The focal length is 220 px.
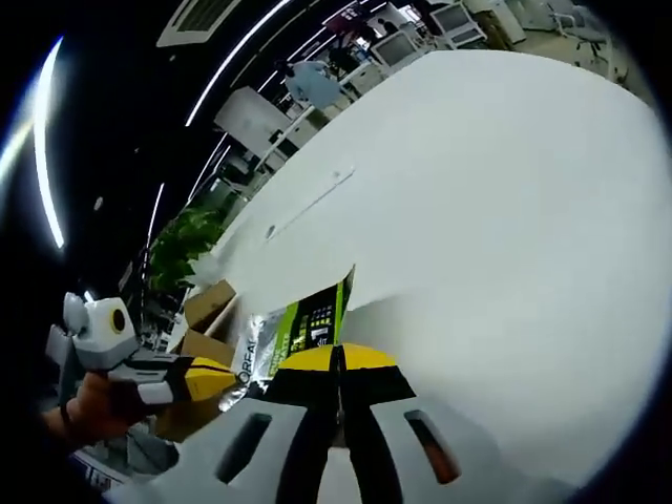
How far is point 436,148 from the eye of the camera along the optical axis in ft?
0.768

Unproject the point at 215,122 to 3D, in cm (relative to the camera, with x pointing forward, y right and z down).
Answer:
(418.3, -296.3, -308.7)

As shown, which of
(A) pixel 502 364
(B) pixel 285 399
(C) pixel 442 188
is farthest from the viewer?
(C) pixel 442 188

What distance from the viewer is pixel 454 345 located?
0.114 m

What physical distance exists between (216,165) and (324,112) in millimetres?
4040

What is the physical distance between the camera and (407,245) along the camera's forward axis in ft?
0.623

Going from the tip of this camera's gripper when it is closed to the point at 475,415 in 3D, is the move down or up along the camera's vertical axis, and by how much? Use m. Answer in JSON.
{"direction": "down", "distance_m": 0.036}

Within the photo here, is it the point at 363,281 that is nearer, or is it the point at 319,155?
the point at 363,281

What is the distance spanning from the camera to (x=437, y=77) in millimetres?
368

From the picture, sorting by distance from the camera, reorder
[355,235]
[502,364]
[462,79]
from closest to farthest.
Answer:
[502,364]
[355,235]
[462,79]

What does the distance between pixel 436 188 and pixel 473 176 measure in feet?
0.134

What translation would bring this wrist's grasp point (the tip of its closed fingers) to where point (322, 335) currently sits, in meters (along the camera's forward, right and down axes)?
(0.015, -0.021, 0.004)

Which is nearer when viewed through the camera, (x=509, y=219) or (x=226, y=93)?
(x=509, y=219)

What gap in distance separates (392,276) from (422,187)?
0.341ft

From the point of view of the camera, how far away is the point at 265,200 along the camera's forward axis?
80.9cm

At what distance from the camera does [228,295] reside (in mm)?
397

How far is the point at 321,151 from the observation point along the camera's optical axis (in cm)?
60.8

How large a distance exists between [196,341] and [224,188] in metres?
6.013

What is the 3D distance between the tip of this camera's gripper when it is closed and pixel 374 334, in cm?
4.1

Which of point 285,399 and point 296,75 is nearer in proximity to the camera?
point 285,399

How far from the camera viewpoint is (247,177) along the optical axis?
5.270m

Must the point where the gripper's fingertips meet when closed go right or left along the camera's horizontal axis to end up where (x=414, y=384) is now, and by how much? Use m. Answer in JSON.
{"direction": "right", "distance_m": 0.038}

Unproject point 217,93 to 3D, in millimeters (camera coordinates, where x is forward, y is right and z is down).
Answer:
(3388, -2563, -3327)

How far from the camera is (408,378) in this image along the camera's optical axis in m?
0.122

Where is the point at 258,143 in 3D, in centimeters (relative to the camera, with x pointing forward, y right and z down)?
(467.4, -188.0, -253.1)

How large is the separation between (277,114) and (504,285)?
219.23 inches

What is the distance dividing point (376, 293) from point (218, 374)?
163 millimetres
